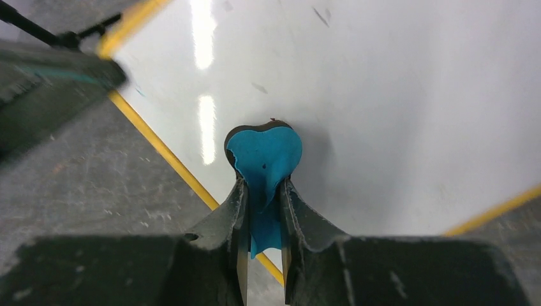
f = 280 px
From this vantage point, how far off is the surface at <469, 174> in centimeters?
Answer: 16.2 cm
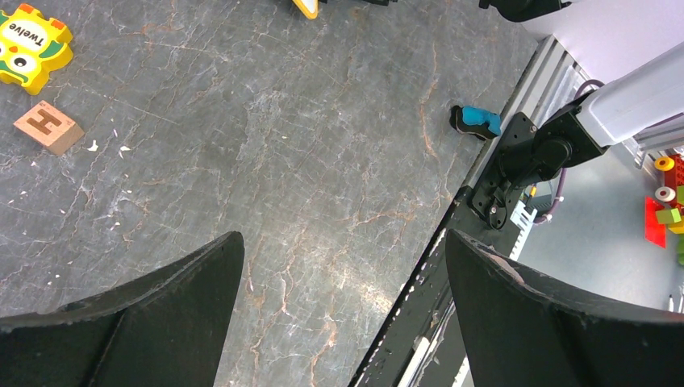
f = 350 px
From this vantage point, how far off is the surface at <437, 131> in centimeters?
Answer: 49.0 cm
